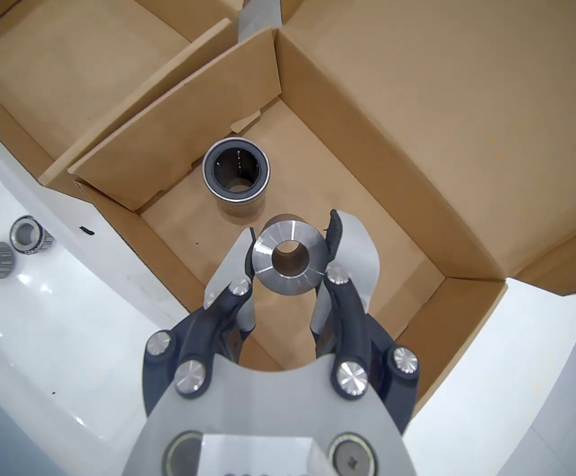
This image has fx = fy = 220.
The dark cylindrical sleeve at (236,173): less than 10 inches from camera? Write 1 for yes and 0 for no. 1
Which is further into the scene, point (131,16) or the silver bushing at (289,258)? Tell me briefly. Point (131,16) lies farther out.
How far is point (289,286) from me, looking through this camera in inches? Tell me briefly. Maybe 4.3 inches.
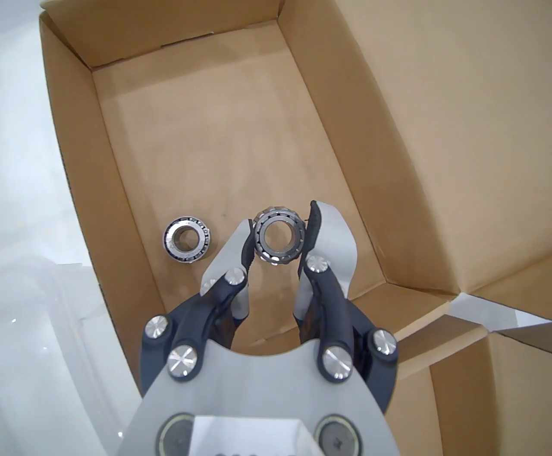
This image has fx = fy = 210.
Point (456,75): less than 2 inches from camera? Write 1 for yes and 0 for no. 0
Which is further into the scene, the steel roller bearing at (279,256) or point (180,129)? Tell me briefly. Point (180,129) lies farther out.
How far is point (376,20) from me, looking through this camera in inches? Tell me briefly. Maybe 5.7 inches.
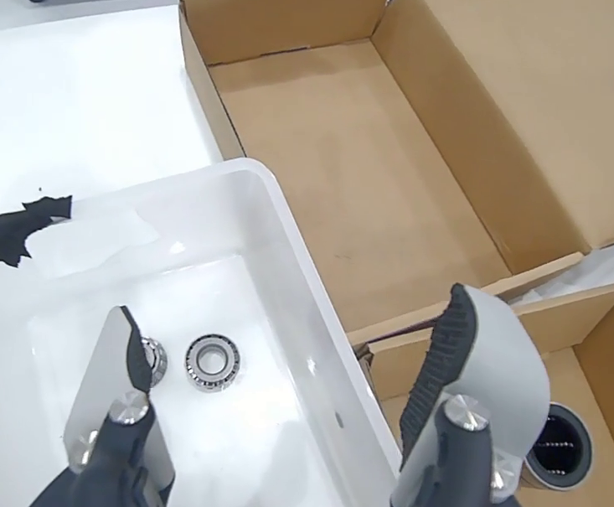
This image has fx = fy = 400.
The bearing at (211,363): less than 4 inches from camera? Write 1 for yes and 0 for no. 0
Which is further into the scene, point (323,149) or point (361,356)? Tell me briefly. Point (323,149) lies farther out.
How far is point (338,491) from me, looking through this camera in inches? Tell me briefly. Maybe 10.0 inches.
